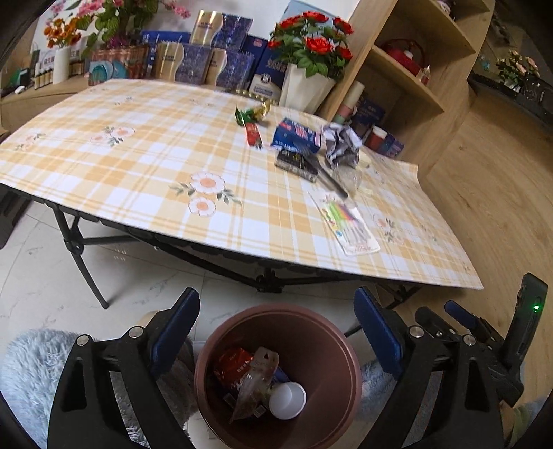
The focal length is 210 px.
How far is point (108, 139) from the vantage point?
0.681 ft

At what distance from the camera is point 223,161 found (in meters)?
0.262

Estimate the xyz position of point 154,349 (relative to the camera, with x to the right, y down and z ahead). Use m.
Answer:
(-0.045, 0.045, 0.061)

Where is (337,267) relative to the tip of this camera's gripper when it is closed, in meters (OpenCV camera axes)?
(0.064, 0.004, 0.078)

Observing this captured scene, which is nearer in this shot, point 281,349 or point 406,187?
point 281,349

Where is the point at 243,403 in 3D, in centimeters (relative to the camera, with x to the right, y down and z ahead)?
(-5.4, 29.8, 27.3)

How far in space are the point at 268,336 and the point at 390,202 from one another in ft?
1.218

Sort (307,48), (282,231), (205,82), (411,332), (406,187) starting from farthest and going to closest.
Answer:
(205,82) → (406,187) → (307,48) → (282,231) → (411,332)

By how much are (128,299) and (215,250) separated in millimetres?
557

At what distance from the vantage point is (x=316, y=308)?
759 mm

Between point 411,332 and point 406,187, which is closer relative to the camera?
point 411,332

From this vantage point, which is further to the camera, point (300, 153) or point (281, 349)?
point (281, 349)

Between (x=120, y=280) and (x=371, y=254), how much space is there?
0.692 m

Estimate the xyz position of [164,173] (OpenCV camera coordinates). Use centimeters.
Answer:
(-12.1, -6.2, 20.5)

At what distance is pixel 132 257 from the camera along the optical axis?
607mm

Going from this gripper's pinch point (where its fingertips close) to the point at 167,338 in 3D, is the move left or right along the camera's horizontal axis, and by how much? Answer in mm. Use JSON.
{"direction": "left", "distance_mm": 43}

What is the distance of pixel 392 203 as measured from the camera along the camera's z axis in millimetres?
408

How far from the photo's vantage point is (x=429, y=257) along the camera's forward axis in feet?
1.046

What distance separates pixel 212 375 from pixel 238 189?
1.118 ft

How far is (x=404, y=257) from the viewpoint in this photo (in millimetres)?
278

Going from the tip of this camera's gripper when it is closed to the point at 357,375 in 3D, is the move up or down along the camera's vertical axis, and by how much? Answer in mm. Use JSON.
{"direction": "down", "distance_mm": 211}

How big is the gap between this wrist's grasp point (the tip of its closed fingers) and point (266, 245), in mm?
66

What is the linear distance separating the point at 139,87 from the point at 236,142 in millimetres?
402

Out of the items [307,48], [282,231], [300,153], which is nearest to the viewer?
[282,231]

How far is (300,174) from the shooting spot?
304 mm

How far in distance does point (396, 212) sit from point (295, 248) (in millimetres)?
293

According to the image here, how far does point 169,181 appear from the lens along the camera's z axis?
20.1 centimetres
